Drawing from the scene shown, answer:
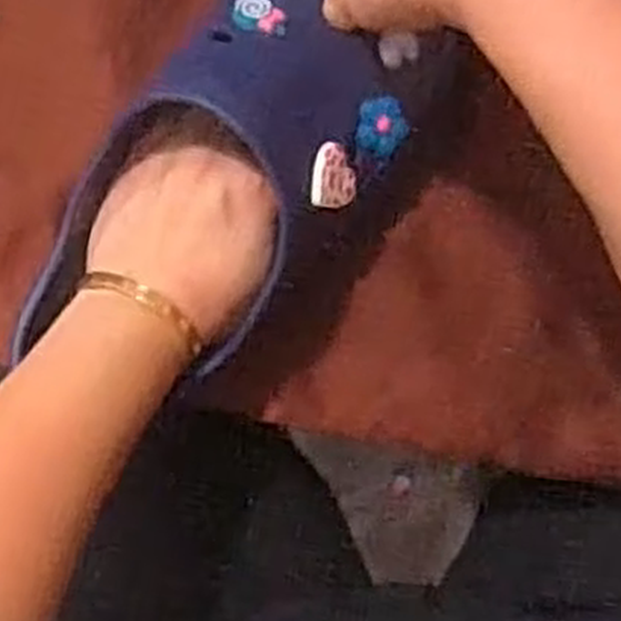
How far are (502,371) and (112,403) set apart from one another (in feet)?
0.646

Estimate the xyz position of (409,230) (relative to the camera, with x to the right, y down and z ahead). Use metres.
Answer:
(0.047, -0.037, 0.517)

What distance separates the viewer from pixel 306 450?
0.532 metres

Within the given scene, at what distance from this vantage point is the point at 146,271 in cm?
46.4

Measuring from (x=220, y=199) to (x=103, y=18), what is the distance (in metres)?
0.136

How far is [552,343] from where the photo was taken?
0.510 m

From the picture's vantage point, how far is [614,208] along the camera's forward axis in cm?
33.6

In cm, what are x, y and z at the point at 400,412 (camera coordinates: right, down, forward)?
(4.3, 4.9, 52.8)

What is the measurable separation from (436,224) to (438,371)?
2.75 inches

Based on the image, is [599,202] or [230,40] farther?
[230,40]

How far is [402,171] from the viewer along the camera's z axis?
20.11 inches

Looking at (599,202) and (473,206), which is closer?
(599,202)

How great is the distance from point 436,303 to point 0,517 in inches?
9.38

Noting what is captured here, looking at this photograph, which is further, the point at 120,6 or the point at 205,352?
the point at 120,6

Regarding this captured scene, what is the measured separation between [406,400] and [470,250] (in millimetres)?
78

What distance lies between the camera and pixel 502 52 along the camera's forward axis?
0.361 metres

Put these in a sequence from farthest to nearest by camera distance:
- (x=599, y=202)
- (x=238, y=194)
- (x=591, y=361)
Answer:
1. (x=591, y=361)
2. (x=238, y=194)
3. (x=599, y=202)

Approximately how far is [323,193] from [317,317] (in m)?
0.087

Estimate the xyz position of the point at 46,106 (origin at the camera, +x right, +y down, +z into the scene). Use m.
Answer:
(-0.125, -0.096, 0.525)

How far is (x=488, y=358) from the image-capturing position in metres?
0.518

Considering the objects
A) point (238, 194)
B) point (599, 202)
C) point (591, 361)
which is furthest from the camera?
point (591, 361)

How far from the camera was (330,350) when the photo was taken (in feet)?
1.728

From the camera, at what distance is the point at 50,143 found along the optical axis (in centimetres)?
52.2
